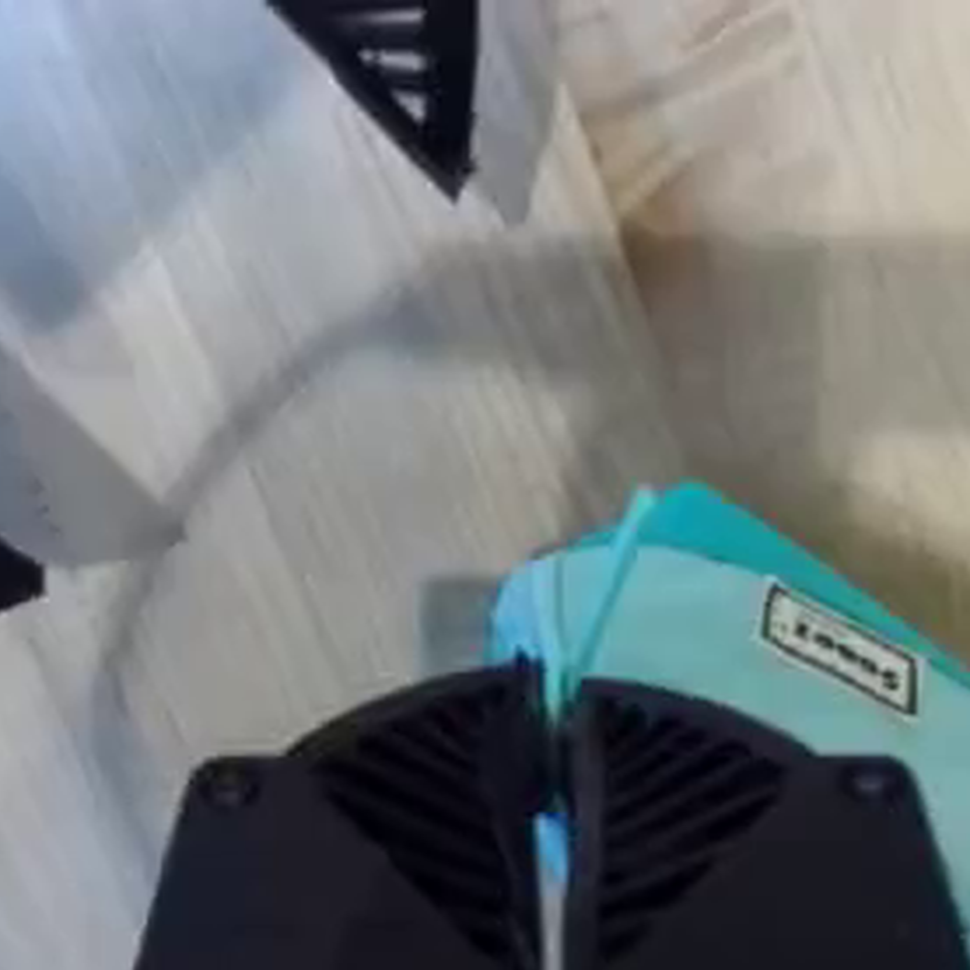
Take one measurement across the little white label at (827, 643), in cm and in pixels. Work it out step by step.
Actual size: about 2.9 cm
Edge pixels: (765, 612), (915, 687)
Size in the image = sqrt((915 - 765)^2 + (687 - 612)^2) = 168 px
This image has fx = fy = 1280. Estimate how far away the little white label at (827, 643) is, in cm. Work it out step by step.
Depth = focal length * actual size / size in the image = 1280 * 2.9 / 168 = 22.1 cm
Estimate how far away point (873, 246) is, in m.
0.261
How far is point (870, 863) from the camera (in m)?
0.136
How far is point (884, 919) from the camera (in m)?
0.129
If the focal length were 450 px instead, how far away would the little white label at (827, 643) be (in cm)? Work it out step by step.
Depth = focal length * actual size / size in the image = 450 * 2.9 / 168 = 7.8 cm
